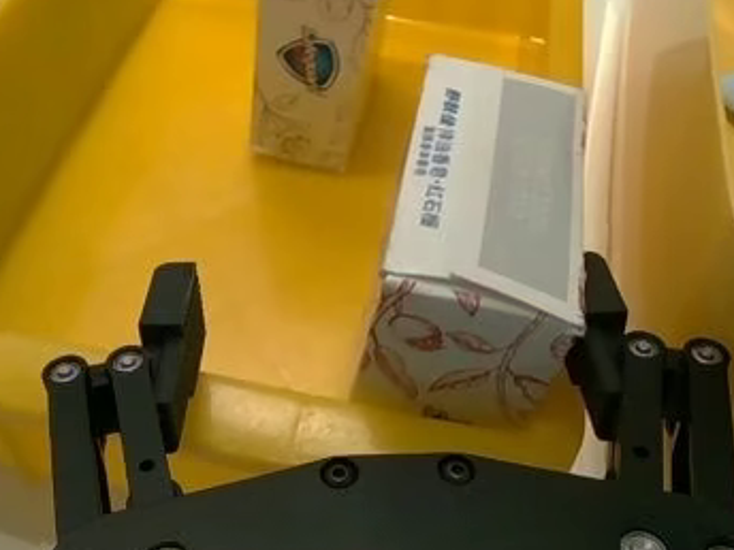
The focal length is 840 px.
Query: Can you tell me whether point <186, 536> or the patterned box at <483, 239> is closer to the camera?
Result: Closer: point <186, 536>
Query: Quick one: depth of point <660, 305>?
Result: Roughly 18.5 cm.
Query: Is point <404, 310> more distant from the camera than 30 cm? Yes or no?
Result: No.
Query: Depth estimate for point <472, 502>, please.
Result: 11.7 cm from the camera.
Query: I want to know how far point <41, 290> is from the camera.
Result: The camera is 25.4 cm from point <41, 290>.
